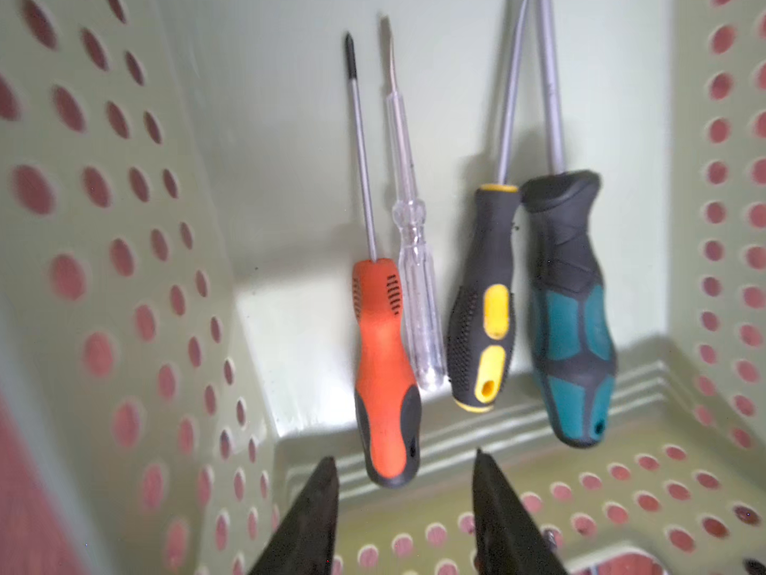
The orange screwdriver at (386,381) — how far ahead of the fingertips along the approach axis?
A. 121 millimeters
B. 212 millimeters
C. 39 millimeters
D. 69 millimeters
C
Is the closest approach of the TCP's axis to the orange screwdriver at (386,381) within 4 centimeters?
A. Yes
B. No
A
